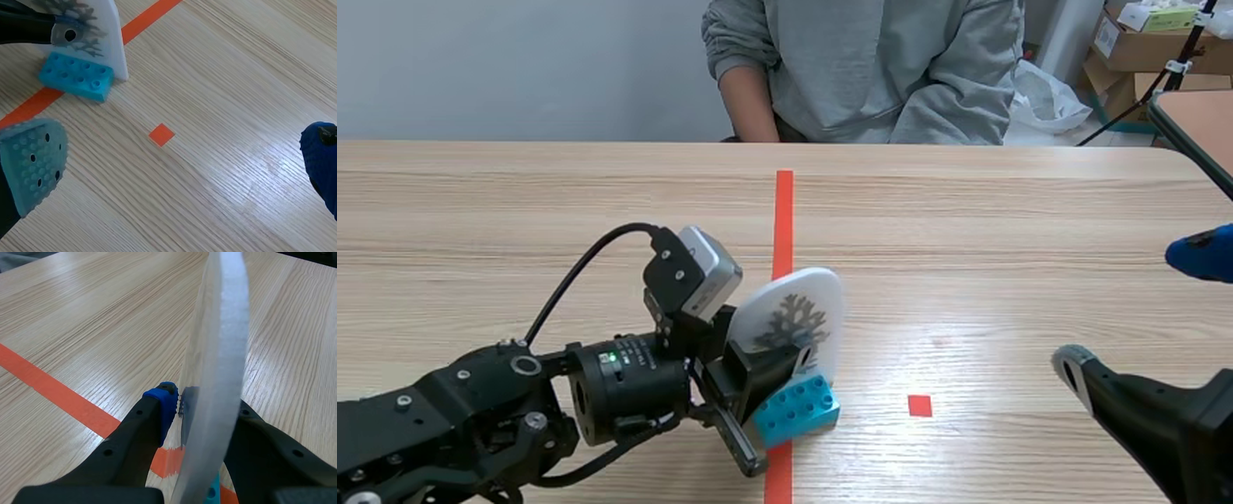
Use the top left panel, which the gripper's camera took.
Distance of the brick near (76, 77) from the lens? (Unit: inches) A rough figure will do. I'd estimate 12 in.
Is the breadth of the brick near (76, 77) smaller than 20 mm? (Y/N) N.
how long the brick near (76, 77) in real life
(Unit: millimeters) Maybe 69 mm.
